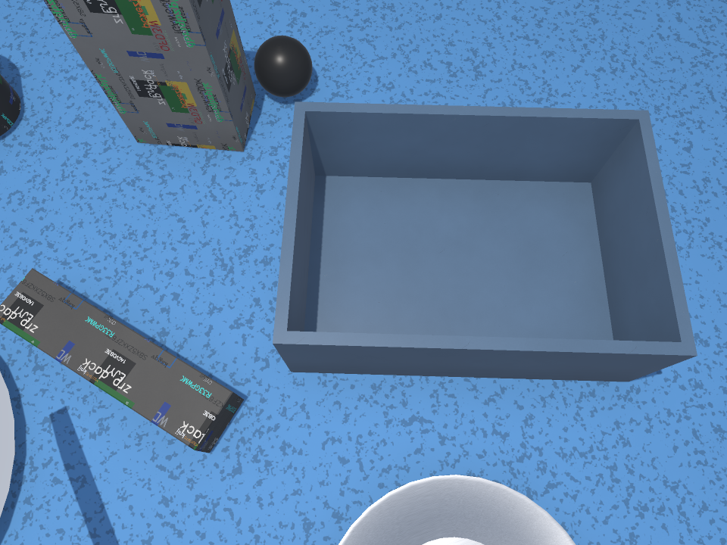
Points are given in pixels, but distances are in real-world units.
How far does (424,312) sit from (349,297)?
6.0 centimetres

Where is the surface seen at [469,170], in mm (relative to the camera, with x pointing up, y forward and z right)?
(85, 448, 89)

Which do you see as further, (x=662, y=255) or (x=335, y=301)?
(x=335, y=301)

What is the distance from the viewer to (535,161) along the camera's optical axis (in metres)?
0.433

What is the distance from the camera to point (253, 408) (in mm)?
394

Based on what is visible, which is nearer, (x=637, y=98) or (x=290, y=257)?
(x=290, y=257)

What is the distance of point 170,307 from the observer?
42.2 centimetres

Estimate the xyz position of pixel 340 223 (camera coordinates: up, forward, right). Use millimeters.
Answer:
(40, 446, -19)

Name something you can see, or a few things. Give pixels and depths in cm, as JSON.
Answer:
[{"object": "bin", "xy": [478, 244], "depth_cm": 43.9}, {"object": "ball", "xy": [283, 66], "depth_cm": 45.3}]

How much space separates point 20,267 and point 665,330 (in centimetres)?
47.8

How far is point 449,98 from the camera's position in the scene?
19.52 inches

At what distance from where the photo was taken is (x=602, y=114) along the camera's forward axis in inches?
15.01

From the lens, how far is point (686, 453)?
1.258 feet

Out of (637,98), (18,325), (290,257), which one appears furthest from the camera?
(637,98)

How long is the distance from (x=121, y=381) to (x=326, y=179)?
8.83 inches

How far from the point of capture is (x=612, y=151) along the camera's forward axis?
1.366ft

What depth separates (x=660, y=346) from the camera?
12.62 inches

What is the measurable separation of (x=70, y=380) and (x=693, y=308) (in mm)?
481
